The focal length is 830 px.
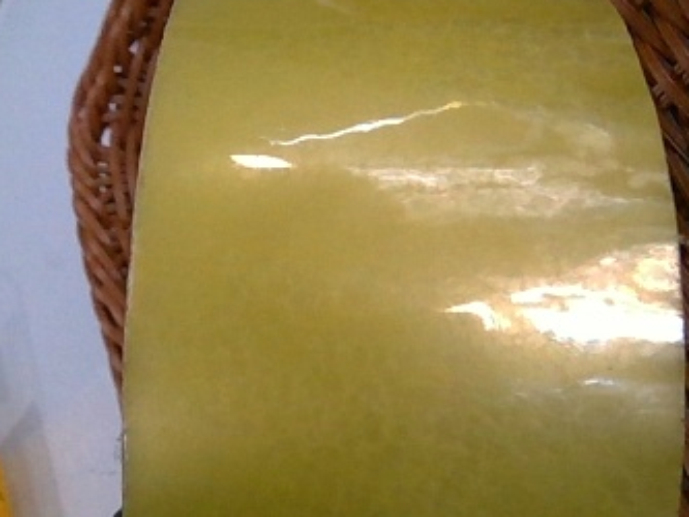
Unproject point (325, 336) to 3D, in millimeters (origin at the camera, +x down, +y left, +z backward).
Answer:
(7, 2, -69)

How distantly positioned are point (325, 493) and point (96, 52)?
0.639ft

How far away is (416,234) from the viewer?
0.072 m

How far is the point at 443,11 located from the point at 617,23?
1.8 cm

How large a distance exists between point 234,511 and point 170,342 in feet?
0.050

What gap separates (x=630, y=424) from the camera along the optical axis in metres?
0.069

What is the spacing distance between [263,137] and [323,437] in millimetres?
27

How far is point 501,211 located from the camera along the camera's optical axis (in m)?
0.073

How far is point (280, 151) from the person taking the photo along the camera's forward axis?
0.074 meters

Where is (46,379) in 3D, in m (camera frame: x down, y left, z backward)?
(0.065, 0.161, -0.435)

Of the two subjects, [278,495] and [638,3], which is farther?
[638,3]

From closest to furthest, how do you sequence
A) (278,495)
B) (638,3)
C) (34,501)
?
(278,495) < (638,3) < (34,501)

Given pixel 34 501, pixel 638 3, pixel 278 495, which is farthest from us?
pixel 34 501

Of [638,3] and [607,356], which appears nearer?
[607,356]

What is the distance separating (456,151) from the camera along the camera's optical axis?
0.246ft

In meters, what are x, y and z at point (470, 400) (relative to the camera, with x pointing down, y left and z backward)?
(0.012, -0.010, -0.068)

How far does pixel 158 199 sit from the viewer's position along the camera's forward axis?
0.071 m

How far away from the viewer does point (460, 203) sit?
0.239 feet

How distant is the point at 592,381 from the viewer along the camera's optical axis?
69 mm

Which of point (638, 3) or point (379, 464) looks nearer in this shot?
point (379, 464)

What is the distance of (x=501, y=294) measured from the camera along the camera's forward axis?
70 millimetres

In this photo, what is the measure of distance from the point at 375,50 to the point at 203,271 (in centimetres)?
2.8
